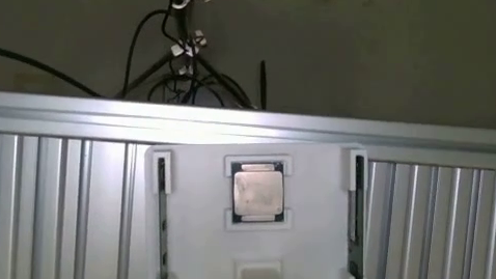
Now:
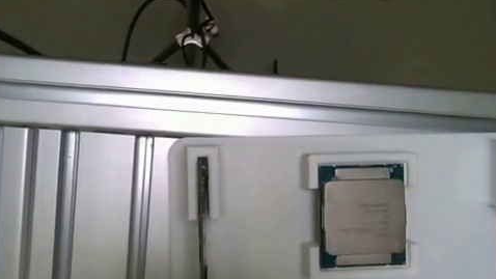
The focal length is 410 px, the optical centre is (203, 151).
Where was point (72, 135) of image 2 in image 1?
[87, 142]
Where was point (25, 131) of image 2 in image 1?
[60, 140]
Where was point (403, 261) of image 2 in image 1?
[282, 219]
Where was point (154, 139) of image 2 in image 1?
[136, 145]
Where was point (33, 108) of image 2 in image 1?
[64, 127]
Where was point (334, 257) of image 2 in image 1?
[240, 216]
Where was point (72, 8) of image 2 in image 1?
[84, 14]
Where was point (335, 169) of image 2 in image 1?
[241, 165]
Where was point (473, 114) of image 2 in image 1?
[335, 130]
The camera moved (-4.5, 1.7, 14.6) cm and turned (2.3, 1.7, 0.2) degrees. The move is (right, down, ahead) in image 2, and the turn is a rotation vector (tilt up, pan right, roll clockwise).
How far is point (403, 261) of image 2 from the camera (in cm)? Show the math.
Same point in image 1: (282, 219)
Lens distortion: small
With the camera's turn undone = (282, 219) rotated by (-2.3, -1.7, -0.2) degrees = (270, 235)
Disparity in x = 270 - 403 = -133 px
Pixels from centre = 270 - 203 = 67 px
Depth = (focal length · move right - pixels from centre · move ahead) / disparity = (410 · (-4.5) - 67 · 14.6) / (-133) = (-1845 - 978.2) / (-133) = -2823.2 / (-133) = 21.2 cm
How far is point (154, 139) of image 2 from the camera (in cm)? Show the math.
Same point in image 1: (136, 145)
Lens distortion: small
With the camera's turn undone = (136, 145) rotated by (-2.3, -1.7, -0.2) degrees = (123, 162)
Disparity in x = 123 - 154 = -31 px
Pixels from centre = 123 - 203 = -80 px
Depth = (focal length · move right - pixels from centre · move ahead) / disparity = (410 · (-4.5) - (-80) · 14.6) / (-31) = (-1845 - (-1168)) / (-31) = -677 / (-31) = 21.8 cm
